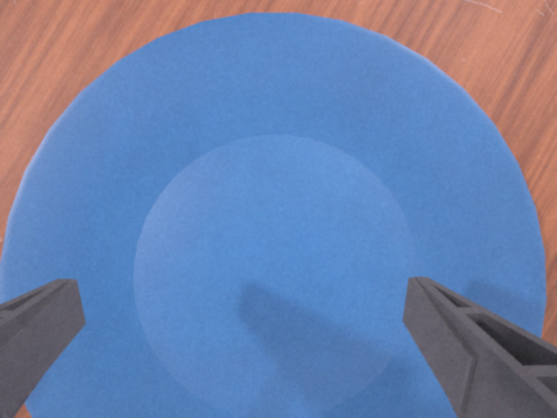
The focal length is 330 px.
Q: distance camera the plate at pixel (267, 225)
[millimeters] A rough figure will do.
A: 171 millimetres or so.
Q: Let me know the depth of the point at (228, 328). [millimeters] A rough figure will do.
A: About 170 millimetres from the camera.
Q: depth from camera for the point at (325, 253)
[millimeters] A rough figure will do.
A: It's about 171 millimetres away.
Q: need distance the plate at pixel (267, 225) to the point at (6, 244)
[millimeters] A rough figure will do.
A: Approximately 120 millimetres.
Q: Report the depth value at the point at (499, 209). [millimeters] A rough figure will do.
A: About 161 millimetres from the camera.
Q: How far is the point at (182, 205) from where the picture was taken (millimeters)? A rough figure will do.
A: Roughly 170 millimetres.
